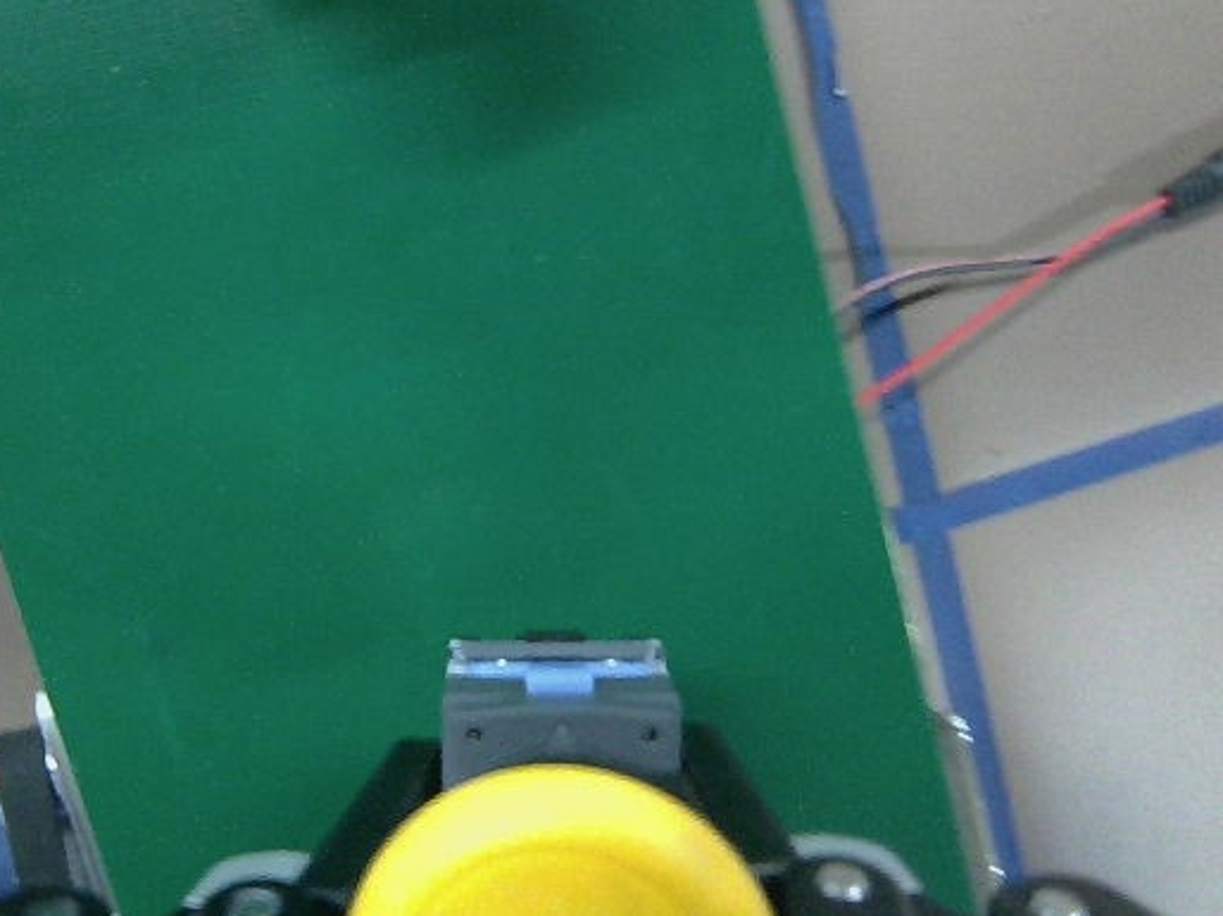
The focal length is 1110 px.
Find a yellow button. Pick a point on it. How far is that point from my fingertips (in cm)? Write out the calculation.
Where the fingertips would meet: pixel (547, 791), depth ≈ 16.0 cm
Yellow button: pixel (538, 862), depth ≈ 10.4 cm
Ahead = object depth - fingertip depth = 10.4 - 16.0 = -5.6 cm
Right of the fingertips ≈ -0.5 cm
Down from the fingertips ≈ -1.3 cm
Straight-line distance = √(ahead² + right² + down²) = √((-5.6)² + (-0.5)² + (-1.3)²) = 5.8 cm
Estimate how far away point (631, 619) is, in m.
0.195
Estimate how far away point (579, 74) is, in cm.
18.7
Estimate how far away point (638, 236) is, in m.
0.189
